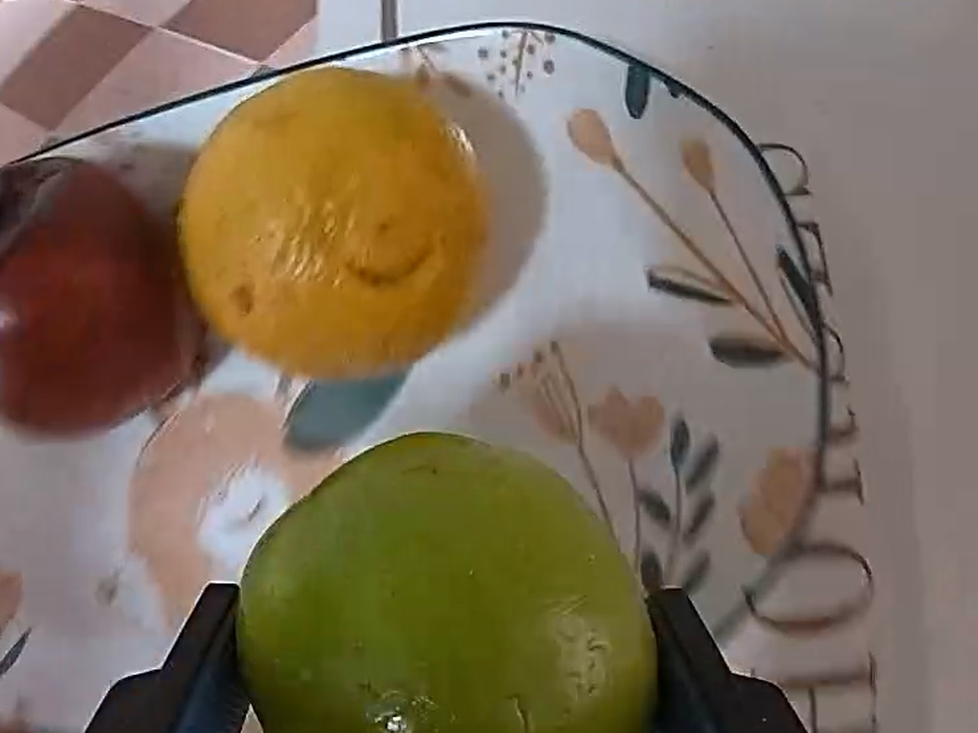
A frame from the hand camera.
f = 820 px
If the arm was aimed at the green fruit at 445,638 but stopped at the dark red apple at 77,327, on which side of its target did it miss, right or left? left
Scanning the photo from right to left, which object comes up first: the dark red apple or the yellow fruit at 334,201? the yellow fruit
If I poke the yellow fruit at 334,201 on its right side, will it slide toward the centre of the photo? no
